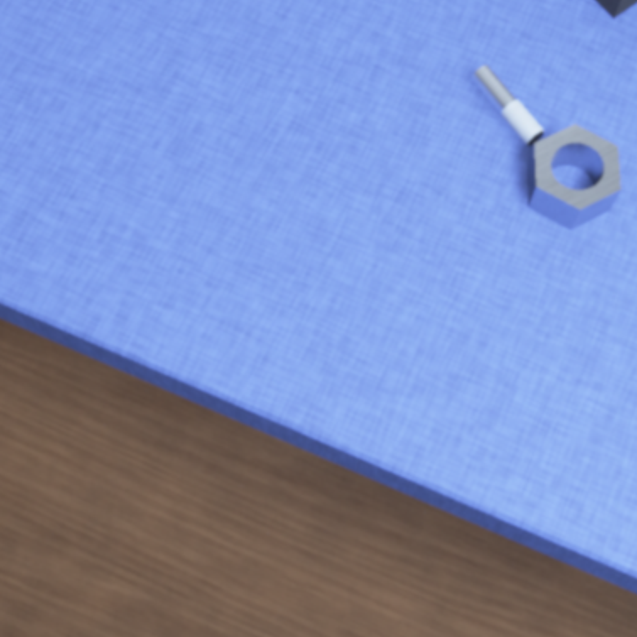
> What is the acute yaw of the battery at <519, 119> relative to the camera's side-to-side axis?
Around 56°
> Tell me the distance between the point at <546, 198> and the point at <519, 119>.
Around 46 millimetres
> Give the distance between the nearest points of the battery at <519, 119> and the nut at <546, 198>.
Around 8 millimetres
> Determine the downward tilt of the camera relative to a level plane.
Around 68°
